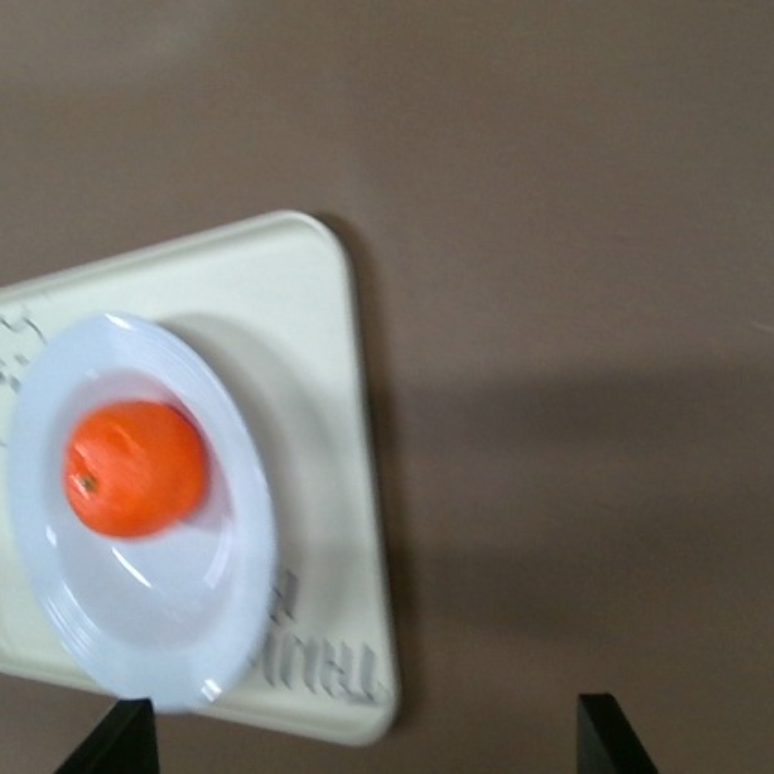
the tray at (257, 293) horizontal offset from tool tip (meters; use signs: + is left): +0.070
side offset from the jaws to the orange (meters; positive means left): +0.130
the plate at (159, 616) sideways correction (meters; use signs: + is left): +0.147
